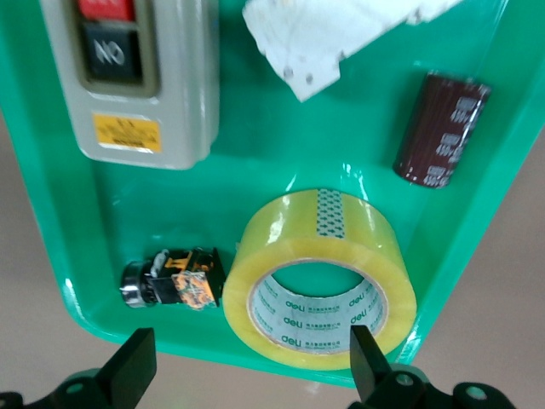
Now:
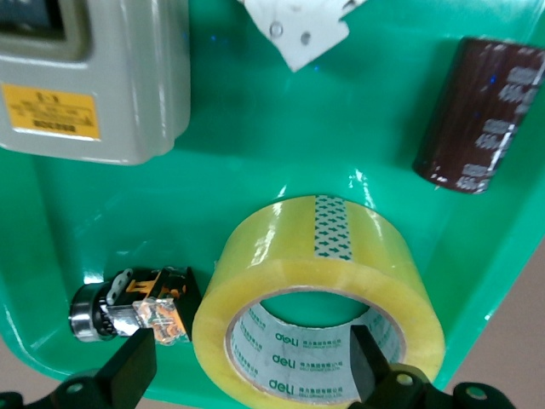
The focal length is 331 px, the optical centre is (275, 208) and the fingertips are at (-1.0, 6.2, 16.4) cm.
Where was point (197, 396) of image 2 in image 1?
[221, 354]
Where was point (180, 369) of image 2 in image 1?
[205, 333]
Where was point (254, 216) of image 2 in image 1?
[268, 206]
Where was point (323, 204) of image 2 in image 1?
[323, 196]
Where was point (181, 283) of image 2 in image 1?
[209, 260]
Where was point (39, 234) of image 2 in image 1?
[93, 222]
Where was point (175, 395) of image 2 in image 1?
[203, 353]
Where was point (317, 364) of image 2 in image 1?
[319, 324]
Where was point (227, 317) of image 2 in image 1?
[249, 283]
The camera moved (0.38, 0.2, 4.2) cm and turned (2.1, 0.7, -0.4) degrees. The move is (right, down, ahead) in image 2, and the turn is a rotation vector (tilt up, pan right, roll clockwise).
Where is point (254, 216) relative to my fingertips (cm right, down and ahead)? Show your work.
In image 1: (268, 206)
Lens distortion: small
Without the rotation = (268, 206) rotated by (-2.1, -0.7, 0.4) degrees = (264, 218)
Shift in x = 264 - 254 = 10 px
Pixels from centre = 264 - 275 = -11 px
Depth = (focal length * move right - pixels from centre * move ahead) / shift = (331 * 0.38 - (-11) * 4.2) / 10 = (125.78 - (-46.2)) / 10 = 171.98 / 10 = 17.2 cm
Right of the camera = (x - centre x) * depth / focal length = (254 - 275) * 17.2 / 331 = -1.1 cm
Down from the camera = (y - centre y) * depth / focal length = (216 - 208) * 17.2 / 331 = 0.4 cm
Offset = (right, down, depth) - fingertips = (-1.1, 0.4, 17.2) - (-1.0, 6.2, 16.4) = (-0.1, -5.8, 0.8) cm
Between the fingers? no
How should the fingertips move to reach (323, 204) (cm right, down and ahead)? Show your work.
In image 1: (323, 196)
Lens distortion: small
Without the rotation = (323, 196) rotated by (-2.1, -0.7, 0.4) degrees = (319, 208)
Shift in x = 319 - 323 = -4 px, too small to triangulate
Depth ≈ 15.5 cm
Right of the camera = (x - centre x) * depth / focal length = (323 - 275) * 15.5 / 331 = 2.2 cm
Down from the camera = (y - centre y) * depth / focal length = (204 - 208) * 15.5 / 331 = -0.2 cm
Offset = (right, down, depth) - fingertips = (2.2, -0.2, 15.5) - (-1.0, 6.2, 16.4) = (3.2, -6.4, -0.9) cm
Between the fingers? no
